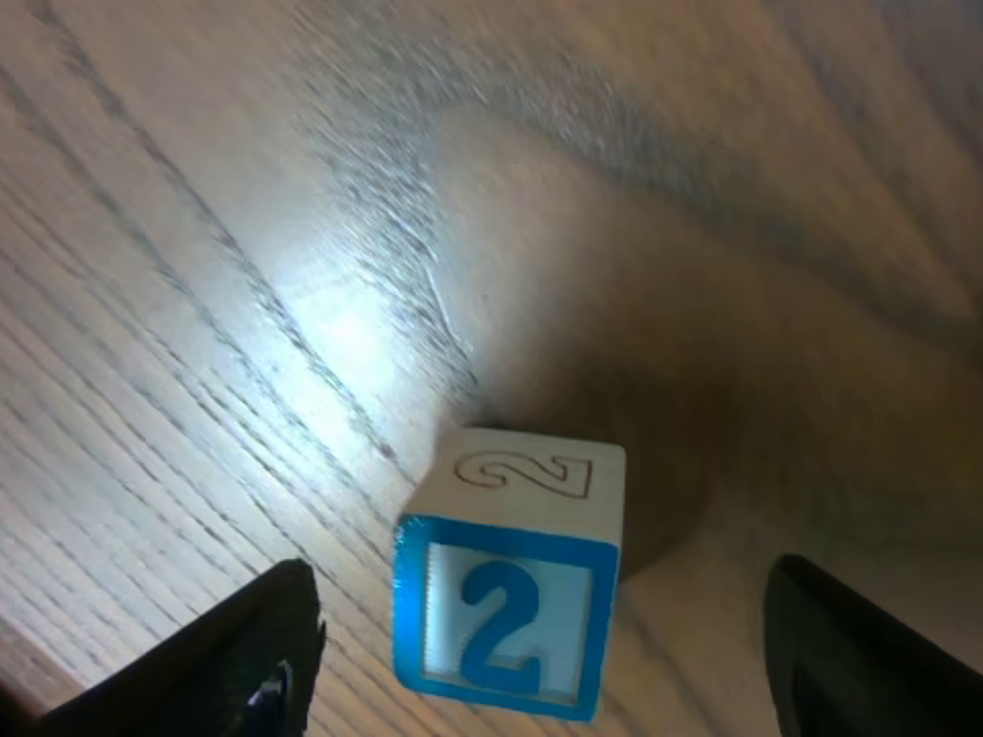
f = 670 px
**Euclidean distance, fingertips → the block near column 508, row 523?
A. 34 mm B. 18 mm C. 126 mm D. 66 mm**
B. 18 mm

